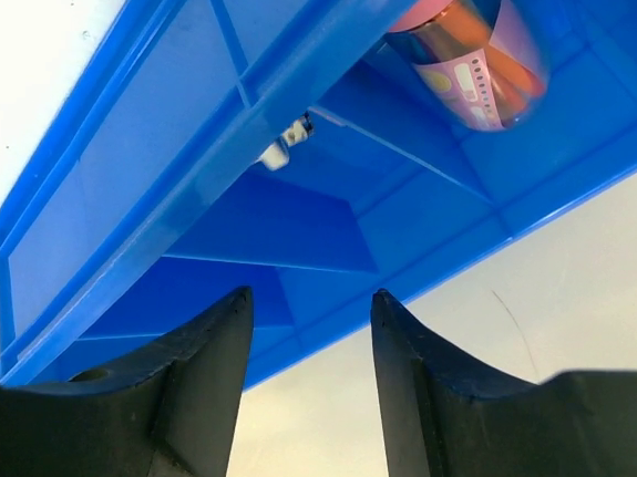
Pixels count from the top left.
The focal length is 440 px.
Comparing the bin near (242, 232) with the fat pink marker near (473, 55), the nearer to the camera is the fat pink marker.
Of the spot at (448, 298) and the spot at (89, 109), the shallower in depth is the spot at (89, 109).
In terms of distance to the camera, between the spot at (34, 142) and the spot at (368, 366) the larger belongs to the spot at (368, 366).
Looking through the camera, the tiny beige eraser near (277, 155) is about 0.186 m away.
